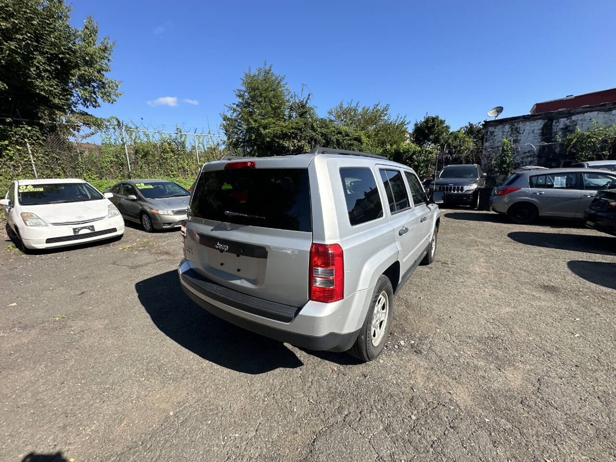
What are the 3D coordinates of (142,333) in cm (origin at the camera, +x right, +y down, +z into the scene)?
(-180, 111, 304)

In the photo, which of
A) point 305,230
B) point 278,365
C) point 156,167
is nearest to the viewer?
point 305,230

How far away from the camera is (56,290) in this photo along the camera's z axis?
4094 mm

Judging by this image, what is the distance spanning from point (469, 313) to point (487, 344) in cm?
64

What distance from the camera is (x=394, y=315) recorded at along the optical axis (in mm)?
3357

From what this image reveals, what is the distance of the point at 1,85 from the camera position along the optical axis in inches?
340

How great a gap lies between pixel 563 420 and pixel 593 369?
855 millimetres

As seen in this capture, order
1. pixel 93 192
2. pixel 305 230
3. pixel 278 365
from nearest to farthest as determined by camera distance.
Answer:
pixel 305 230, pixel 278 365, pixel 93 192

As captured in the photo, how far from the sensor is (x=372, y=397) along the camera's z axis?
86.1 inches

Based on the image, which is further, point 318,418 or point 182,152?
point 182,152

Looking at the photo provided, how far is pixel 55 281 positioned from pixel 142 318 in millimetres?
2312

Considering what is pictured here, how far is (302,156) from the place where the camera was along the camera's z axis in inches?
87.4

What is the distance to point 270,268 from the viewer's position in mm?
2100

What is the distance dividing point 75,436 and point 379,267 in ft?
8.13

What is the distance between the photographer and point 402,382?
233 cm

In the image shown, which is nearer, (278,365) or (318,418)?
(318,418)

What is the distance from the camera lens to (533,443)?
1.79m

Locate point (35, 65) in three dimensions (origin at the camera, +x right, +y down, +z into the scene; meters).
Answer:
(-9.17, -5.58, 9.40)

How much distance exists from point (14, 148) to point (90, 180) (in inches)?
89.6

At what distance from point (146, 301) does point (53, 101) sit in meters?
11.4

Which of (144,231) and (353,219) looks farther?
(144,231)

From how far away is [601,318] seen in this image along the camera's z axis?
3215mm

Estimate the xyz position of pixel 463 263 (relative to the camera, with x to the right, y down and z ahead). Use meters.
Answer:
(2.86, 0.61, 5.12)
